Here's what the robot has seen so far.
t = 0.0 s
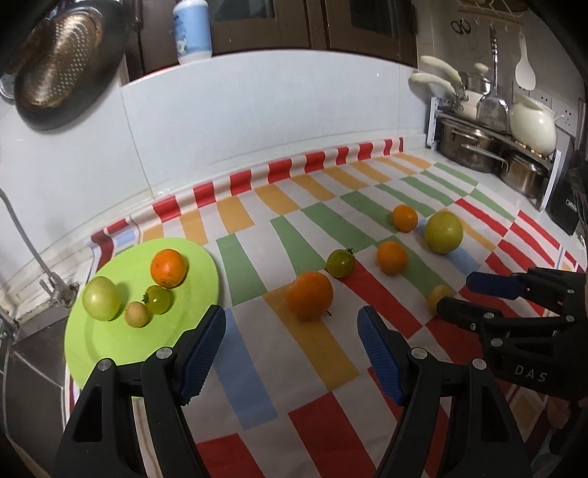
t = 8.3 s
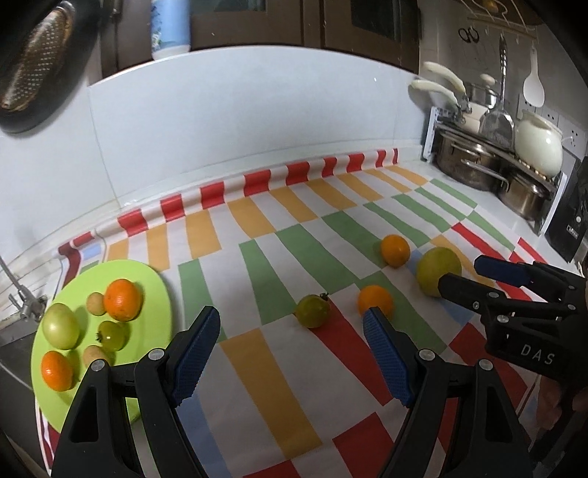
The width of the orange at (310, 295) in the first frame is 0.041 metres.
